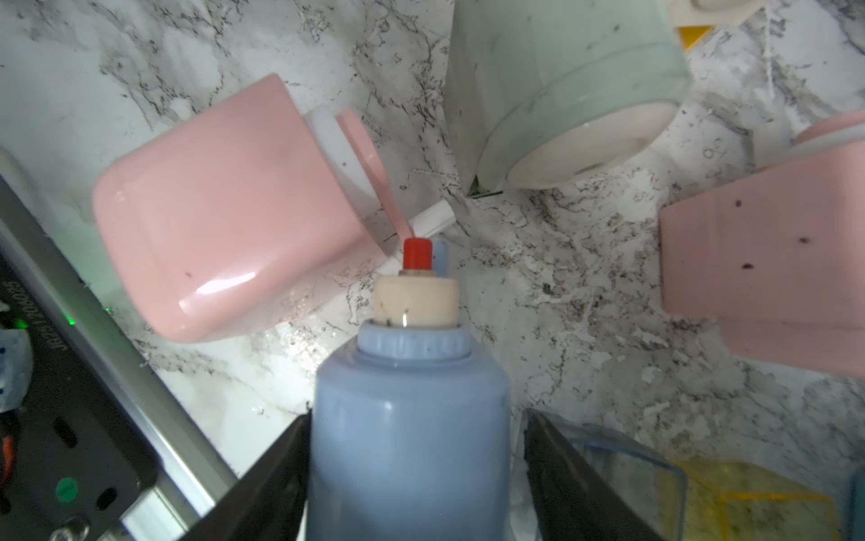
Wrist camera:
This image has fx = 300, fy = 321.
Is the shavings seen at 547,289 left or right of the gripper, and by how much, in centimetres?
6.3 to the right
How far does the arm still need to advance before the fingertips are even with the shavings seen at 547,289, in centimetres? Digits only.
7.1
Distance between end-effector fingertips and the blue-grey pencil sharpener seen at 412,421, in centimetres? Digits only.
3.7
